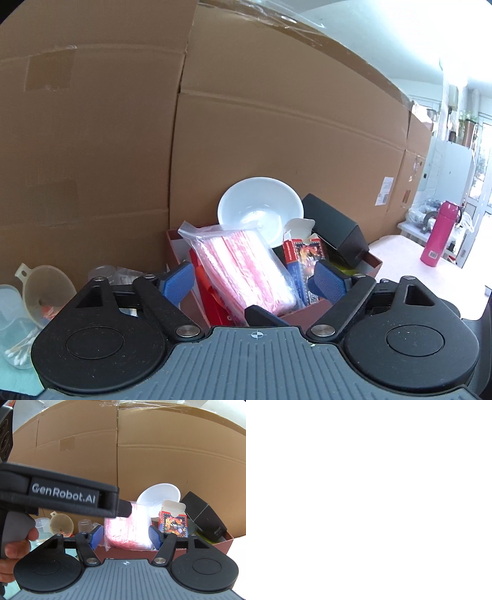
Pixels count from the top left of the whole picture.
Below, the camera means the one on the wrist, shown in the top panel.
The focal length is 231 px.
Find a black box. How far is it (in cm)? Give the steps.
Location: (335, 228)
Edges: (322, 238), (349, 217)
Size in pixels = sqrt((349 - 322)^2 + (238 - 217)^2) = 34 px
Actual size ≈ 4.5 cm
Distance = focal length * actual size / size in pixels = 231 * 4.5 / 34 = 30.6 cm
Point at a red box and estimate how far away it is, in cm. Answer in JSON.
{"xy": [313, 313], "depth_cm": 24.1}
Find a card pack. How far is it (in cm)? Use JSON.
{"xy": [302, 251], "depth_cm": 26.8}
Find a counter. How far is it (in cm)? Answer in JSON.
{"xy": [409, 262], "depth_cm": 54.3}
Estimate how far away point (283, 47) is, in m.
0.287
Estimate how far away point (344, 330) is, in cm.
6.2
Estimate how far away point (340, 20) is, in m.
1.304
